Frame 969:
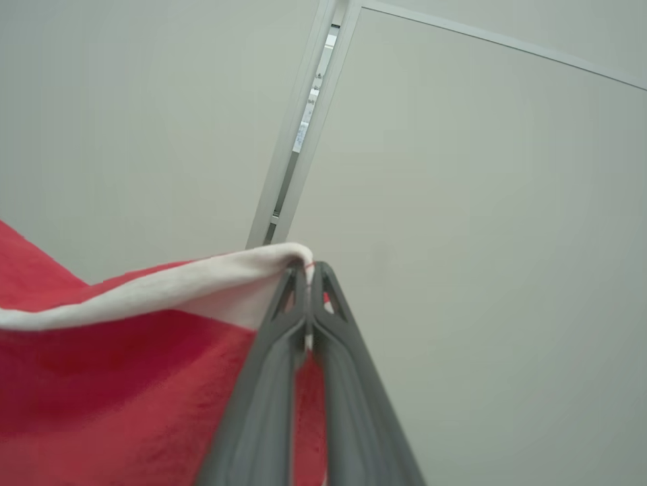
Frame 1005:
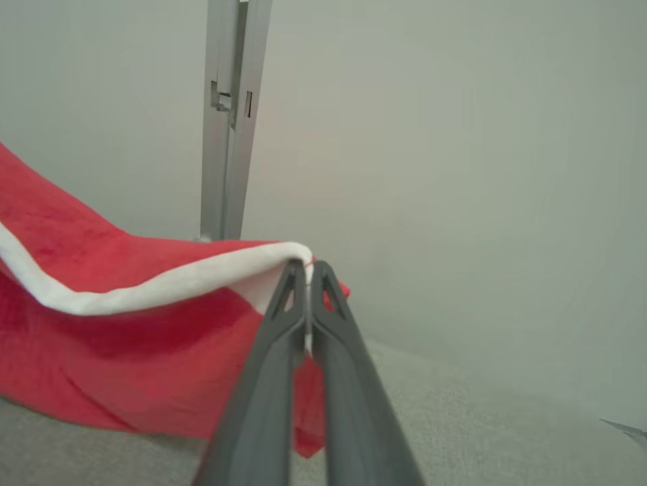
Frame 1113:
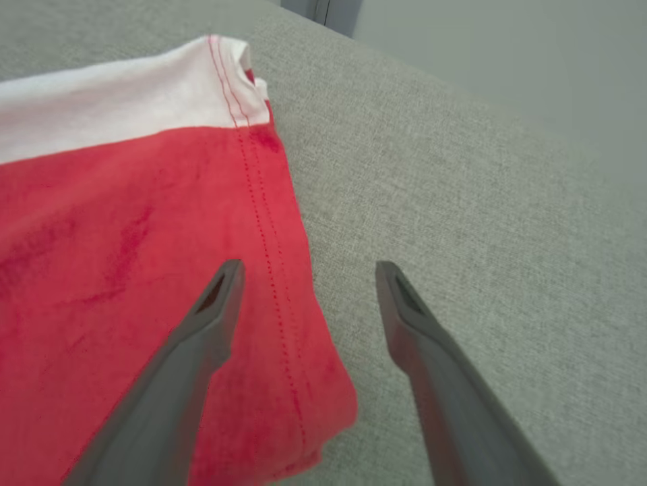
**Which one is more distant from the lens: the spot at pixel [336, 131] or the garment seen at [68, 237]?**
spot at pixel [336, 131]

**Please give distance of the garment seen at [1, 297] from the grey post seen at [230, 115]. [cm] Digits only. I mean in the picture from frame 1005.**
38.9

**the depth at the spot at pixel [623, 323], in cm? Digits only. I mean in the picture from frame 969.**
71.4

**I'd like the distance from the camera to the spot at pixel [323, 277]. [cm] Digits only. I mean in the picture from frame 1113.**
13.4

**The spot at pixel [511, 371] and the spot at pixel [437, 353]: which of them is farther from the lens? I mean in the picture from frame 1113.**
spot at pixel [511, 371]

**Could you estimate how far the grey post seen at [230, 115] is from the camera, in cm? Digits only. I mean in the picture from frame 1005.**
48.6

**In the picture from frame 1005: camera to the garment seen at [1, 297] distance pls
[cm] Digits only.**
16.9

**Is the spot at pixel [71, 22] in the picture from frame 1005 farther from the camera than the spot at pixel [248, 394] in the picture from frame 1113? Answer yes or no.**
yes

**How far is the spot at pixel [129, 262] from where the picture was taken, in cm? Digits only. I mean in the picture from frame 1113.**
11.7

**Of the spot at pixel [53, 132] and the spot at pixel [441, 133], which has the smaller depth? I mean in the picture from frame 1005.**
spot at pixel [441, 133]

